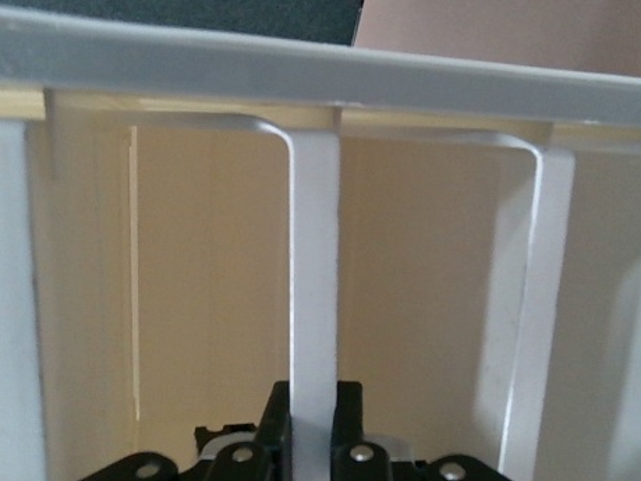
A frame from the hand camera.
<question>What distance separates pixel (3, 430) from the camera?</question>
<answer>Around 11.9 centimeters.</answer>
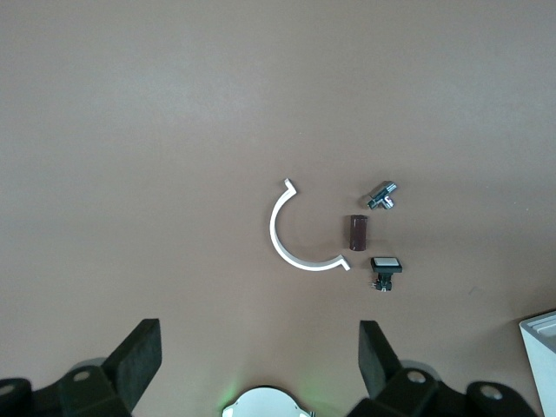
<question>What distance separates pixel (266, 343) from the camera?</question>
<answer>Around 68.8 centimeters.</answer>
